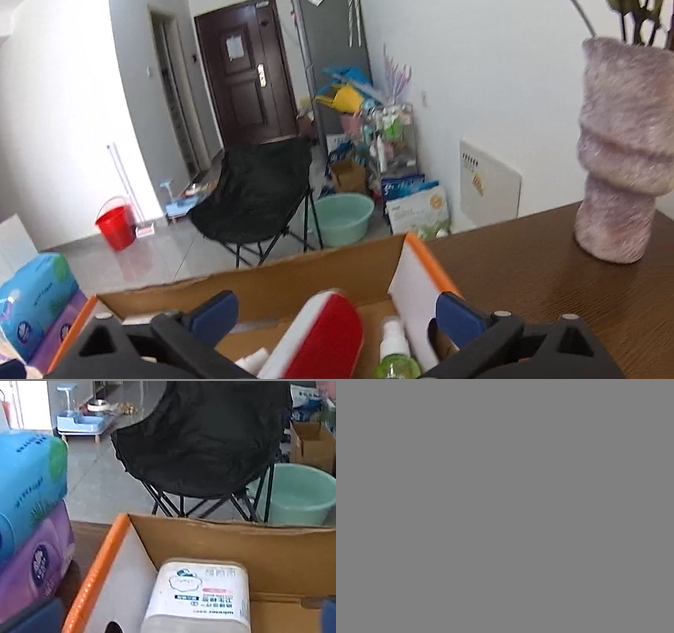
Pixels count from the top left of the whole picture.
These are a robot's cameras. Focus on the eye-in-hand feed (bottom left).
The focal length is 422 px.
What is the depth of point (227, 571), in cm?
28.2
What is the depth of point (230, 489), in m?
1.256
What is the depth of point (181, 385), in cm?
155.9
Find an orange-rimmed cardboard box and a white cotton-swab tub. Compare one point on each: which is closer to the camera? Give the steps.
Orange-rimmed cardboard box: at (306, 536), depth ≈ 28.5 cm
White cotton-swab tub: at (195, 628), depth ≈ 23.8 cm
Comparison: 23.8 < 28.5
Answer: white cotton-swab tub
